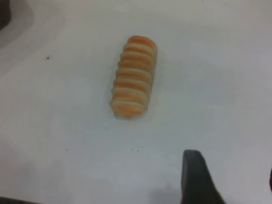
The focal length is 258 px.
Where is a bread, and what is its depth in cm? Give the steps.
Location: (134, 76)
Edges: (125, 118), (142, 36)
Size in pixels = √((142 - 125)² + (118 - 36)²) = 84 px
Real size ≈ 14.1 cm
Depth = focal length × real size / size in pixels = 258 × 14.1 / 84 = 43.3 cm
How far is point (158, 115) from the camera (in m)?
0.437
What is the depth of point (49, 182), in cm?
40.7
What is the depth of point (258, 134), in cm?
42.4
